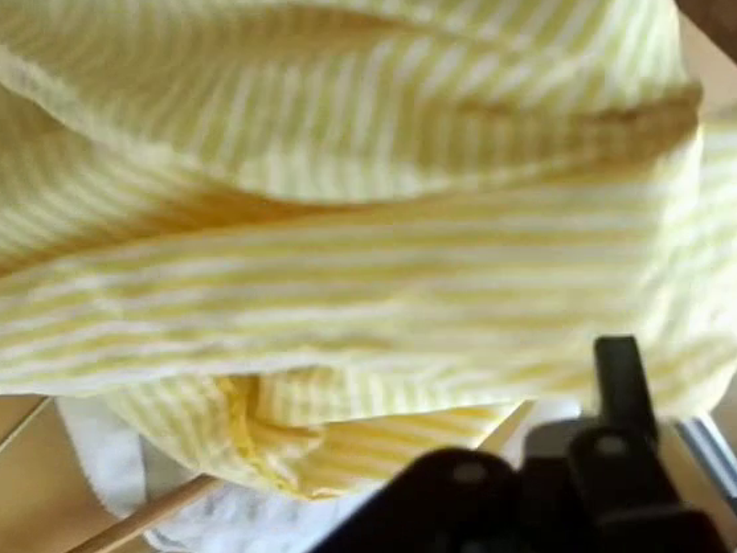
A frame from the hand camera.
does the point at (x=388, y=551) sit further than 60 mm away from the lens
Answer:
yep
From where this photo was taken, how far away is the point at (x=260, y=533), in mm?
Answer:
443 mm
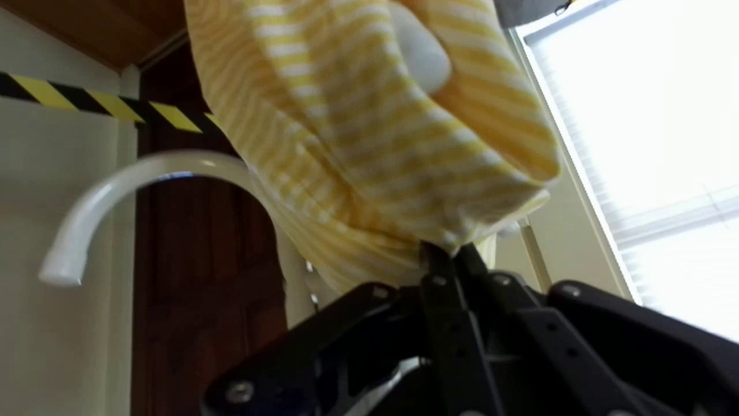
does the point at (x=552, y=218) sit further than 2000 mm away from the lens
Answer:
nope
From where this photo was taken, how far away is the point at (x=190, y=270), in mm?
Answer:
1331 mm
